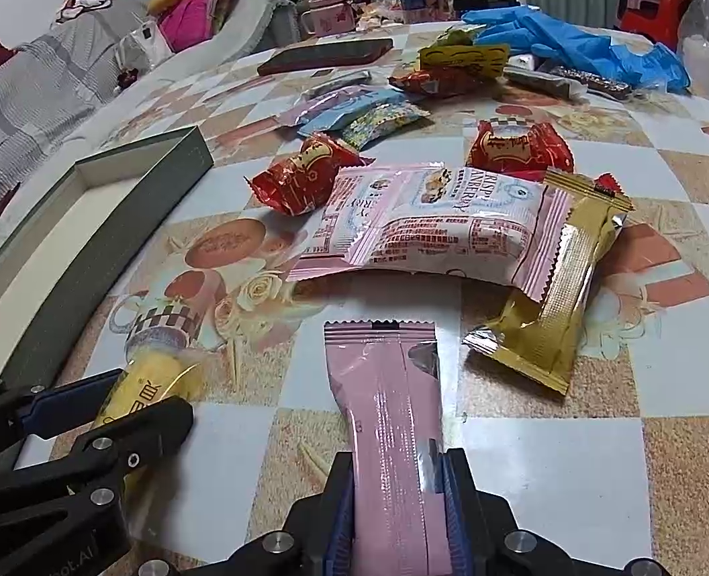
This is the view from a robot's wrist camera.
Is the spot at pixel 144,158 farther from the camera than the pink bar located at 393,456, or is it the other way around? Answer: spot at pixel 144,158
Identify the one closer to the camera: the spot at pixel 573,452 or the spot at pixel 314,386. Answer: spot at pixel 573,452
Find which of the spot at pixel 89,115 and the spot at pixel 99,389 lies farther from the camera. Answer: spot at pixel 89,115
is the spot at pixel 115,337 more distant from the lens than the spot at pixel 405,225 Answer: Yes
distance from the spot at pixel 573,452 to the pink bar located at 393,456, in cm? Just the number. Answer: 6
